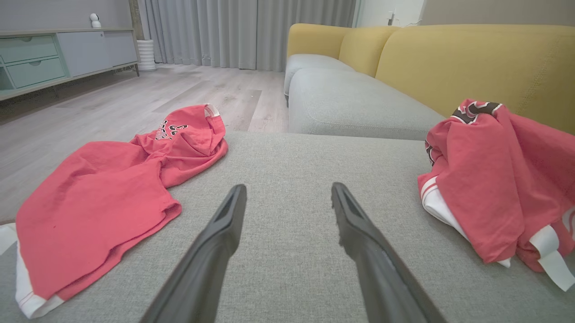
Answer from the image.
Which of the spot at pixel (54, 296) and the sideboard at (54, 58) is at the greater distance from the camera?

The sideboard at (54, 58) is deeper.

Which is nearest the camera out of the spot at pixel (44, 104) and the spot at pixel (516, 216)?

The spot at pixel (516, 216).

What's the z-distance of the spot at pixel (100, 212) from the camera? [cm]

About 24cm from the camera.

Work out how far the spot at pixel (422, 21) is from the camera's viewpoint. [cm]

I'd say 161cm.

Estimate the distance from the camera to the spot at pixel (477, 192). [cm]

I'd say 23cm.

